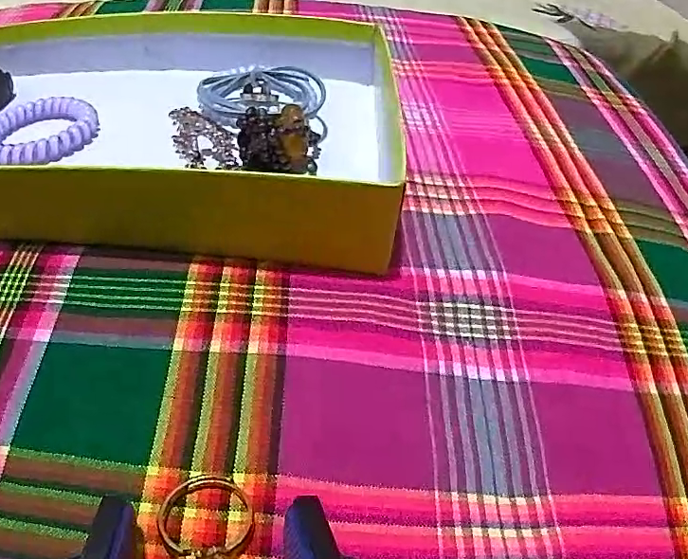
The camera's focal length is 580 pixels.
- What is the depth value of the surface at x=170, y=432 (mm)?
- 134mm
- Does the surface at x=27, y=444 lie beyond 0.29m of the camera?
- no
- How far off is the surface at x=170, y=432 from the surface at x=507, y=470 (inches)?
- 3.4in
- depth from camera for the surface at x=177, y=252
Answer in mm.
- 179mm
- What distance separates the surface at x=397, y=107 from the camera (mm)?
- 201mm
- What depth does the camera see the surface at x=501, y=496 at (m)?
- 0.134m
